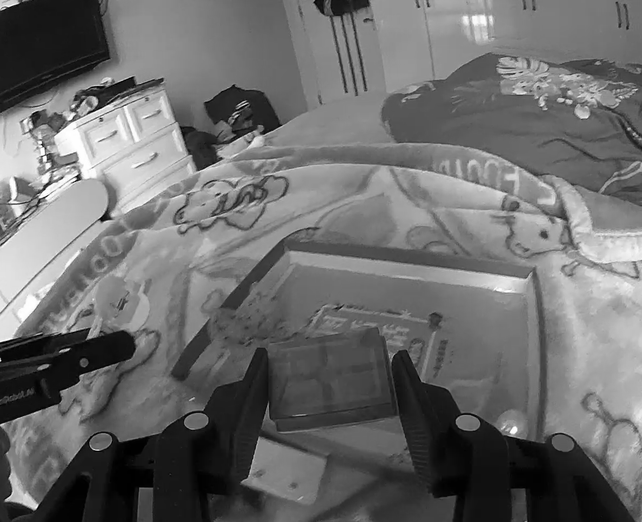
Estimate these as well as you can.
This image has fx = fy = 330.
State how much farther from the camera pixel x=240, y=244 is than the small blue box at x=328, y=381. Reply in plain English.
39.4 cm farther.
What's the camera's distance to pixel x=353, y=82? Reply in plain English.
300.9 cm, roughly.
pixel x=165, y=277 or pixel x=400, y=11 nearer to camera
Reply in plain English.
Pixel x=165, y=277, by the look of it.
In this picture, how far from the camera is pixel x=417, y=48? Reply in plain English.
I'd estimate 208.2 cm.
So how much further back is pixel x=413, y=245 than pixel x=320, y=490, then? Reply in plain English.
21.8 cm farther.
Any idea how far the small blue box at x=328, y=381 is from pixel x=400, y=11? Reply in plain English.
It's about 271.3 cm.
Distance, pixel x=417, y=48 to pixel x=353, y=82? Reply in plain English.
approx 102.6 cm
